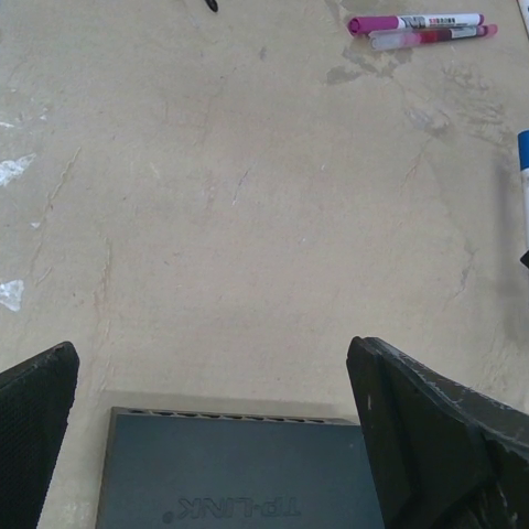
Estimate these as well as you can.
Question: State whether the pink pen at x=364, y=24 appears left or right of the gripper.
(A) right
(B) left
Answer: A

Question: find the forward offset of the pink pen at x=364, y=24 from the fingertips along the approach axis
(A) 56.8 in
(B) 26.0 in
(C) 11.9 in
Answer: C

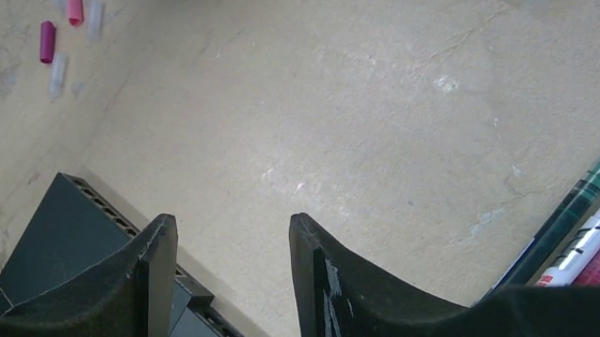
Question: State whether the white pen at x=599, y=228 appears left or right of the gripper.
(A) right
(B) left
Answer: A

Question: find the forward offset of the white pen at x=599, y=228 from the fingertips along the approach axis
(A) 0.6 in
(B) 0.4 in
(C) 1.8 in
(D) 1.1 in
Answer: D

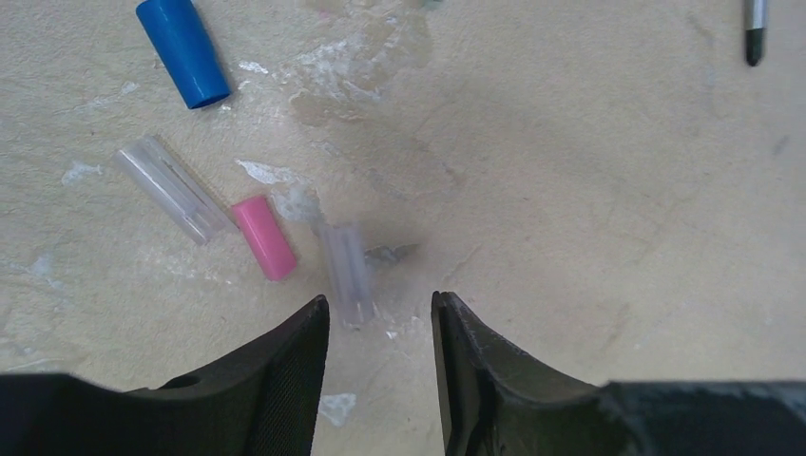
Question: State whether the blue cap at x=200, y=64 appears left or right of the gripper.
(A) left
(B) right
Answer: A

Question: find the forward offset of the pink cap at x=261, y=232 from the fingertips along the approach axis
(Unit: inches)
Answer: 0.7 in.

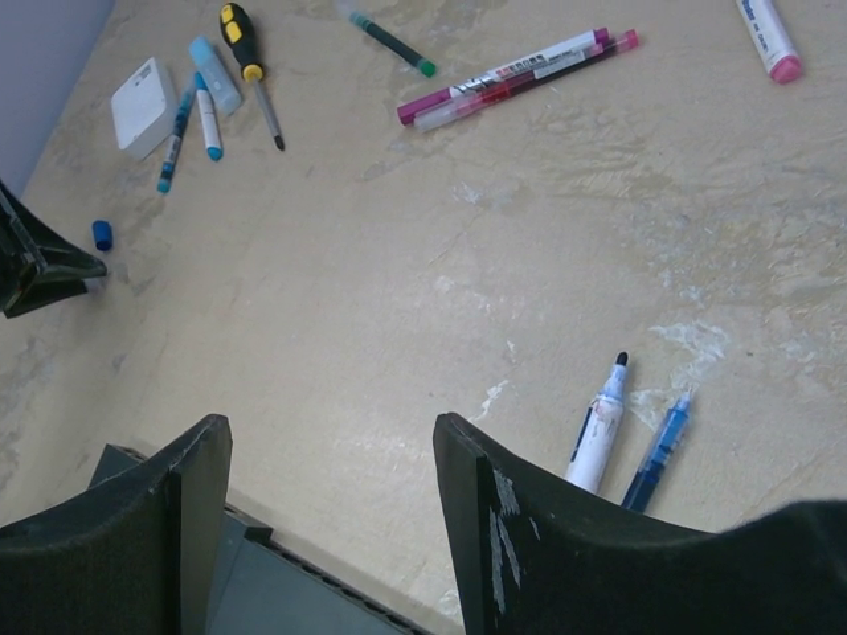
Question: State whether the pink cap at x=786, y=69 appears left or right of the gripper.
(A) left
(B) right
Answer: B

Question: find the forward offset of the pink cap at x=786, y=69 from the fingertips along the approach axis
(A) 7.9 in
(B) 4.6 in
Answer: A

